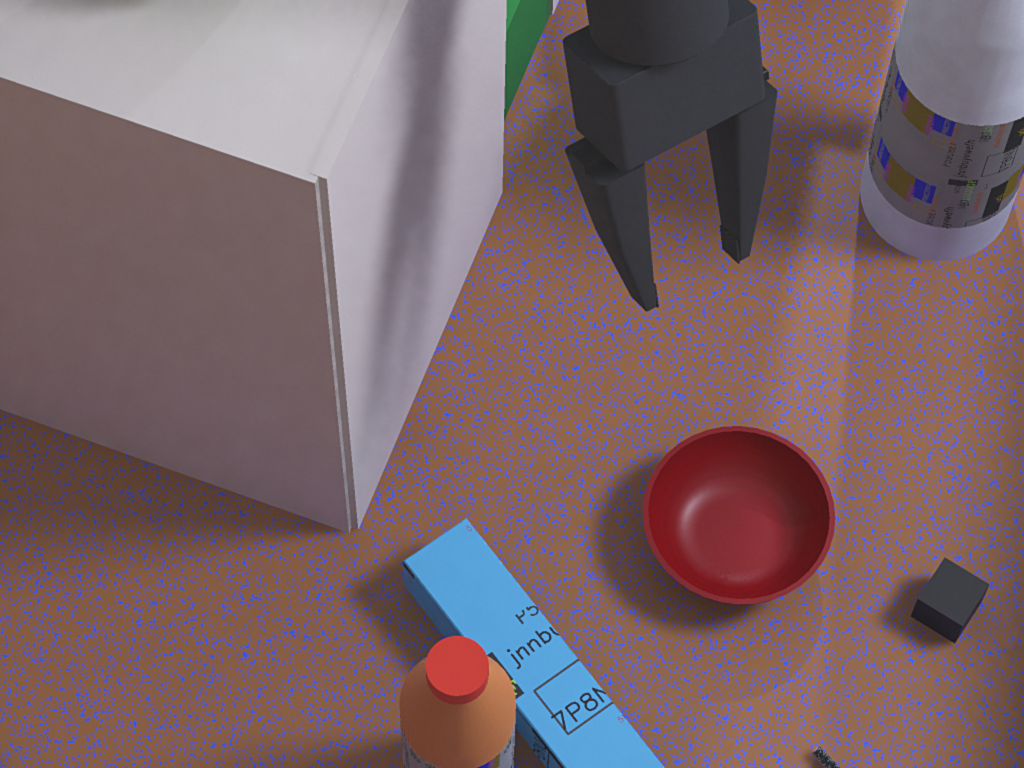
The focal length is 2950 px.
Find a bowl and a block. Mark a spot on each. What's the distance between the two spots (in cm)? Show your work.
Bowl: pixel (738, 515), depth ≈ 162.2 cm
Block: pixel (949, 600), depth ≈ 157.8 cm
Difference across the image ≈ 11.8 cm
Depth difference = 162.2 - 157.8 = 4.4 cm
Distance = √(difference across the image² + depth difference²) = √(11.8² + 4.4²) = 12.6 cm
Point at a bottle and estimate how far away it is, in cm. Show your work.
Position in the image: (457, 709)
Opposite edges: (400, 701), (515, 701)
Size in pixels = 515 - 400 = 115 px
Actual size ≈ 5.6 cm
Depth = focal length × actual size / size in pixels = 2950 × 5.6 / 115 = 143.7 cm
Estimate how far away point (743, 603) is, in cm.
157.0
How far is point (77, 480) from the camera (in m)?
1.630
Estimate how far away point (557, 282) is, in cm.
168.6
